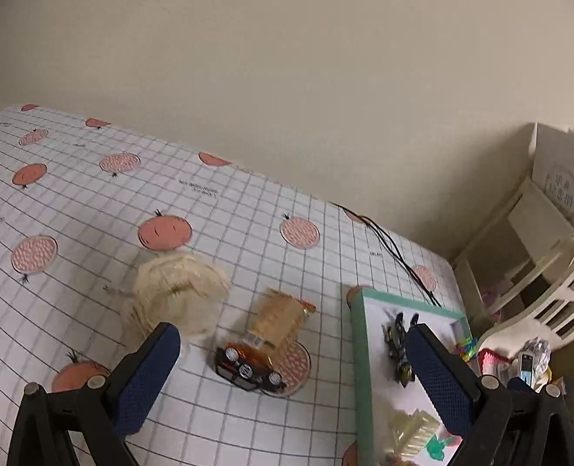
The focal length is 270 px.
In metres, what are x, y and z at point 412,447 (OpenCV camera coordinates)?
(0.128, 0.216, 0.183)

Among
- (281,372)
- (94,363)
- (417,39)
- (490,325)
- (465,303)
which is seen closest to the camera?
(94,363)

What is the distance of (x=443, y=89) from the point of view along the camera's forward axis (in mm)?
384

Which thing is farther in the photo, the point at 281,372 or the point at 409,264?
the point at 409,264

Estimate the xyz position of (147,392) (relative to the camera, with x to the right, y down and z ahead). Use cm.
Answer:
(-4.8, 5.4, 7.1)

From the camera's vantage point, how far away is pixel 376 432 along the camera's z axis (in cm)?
22.0

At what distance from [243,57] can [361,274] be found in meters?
0.429

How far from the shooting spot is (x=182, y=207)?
355 mm

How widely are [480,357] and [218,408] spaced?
0.460 meters

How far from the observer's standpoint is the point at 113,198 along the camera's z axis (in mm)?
315

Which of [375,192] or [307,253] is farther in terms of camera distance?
[375,192]

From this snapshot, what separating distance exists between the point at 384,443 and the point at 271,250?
28.5 cm

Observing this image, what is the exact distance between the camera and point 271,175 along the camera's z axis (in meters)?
0.556

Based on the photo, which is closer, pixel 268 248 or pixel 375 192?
pixel 268 248

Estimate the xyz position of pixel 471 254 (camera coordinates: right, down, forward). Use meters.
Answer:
(0.486, 0.048, 0.581)

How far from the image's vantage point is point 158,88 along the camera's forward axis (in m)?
0.448

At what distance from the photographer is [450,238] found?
1.936ft

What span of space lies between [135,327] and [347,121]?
465mm

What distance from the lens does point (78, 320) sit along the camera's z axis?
194mm

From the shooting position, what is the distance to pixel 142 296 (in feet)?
0.658

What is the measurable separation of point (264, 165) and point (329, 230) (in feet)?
0.677

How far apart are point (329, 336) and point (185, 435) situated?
0.196m

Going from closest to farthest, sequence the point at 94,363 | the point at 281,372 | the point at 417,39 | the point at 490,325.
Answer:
the point at 94,363, the point at 281,372, the point at 417,39, the point at 490,325
